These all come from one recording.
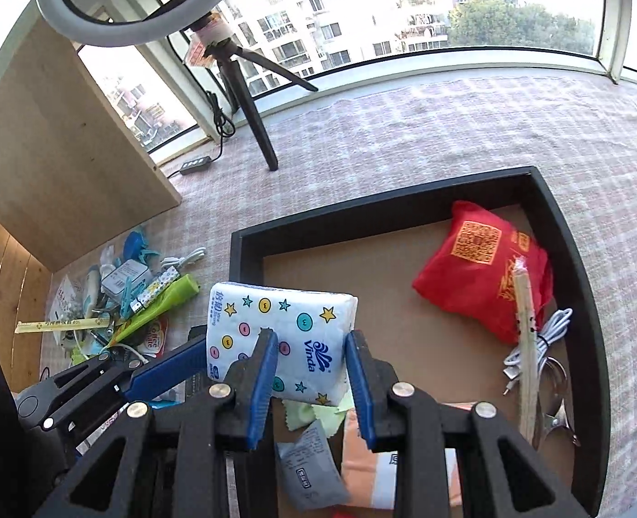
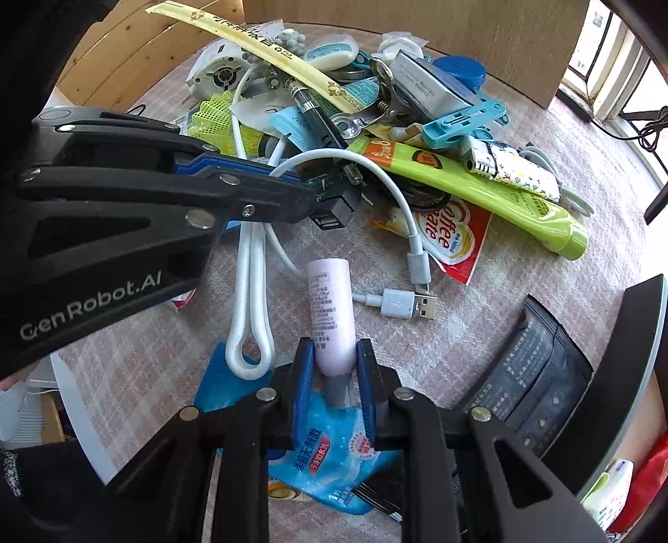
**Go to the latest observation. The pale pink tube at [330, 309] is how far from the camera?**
11.3 cm.

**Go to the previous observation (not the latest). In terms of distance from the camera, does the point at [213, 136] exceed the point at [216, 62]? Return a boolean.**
True

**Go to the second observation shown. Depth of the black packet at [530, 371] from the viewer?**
9.9 cm.

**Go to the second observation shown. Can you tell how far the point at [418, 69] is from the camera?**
11.0 cm.

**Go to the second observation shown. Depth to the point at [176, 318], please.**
15.0 cm.

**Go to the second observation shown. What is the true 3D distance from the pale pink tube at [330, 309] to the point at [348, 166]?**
6.7 cm.

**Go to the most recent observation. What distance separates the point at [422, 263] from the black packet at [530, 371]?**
8.4 cm.

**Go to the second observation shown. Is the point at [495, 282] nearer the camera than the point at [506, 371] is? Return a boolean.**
False

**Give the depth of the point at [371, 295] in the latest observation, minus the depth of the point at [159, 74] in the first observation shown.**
-16.3 cm.

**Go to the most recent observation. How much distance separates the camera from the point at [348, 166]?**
11.2 cm.

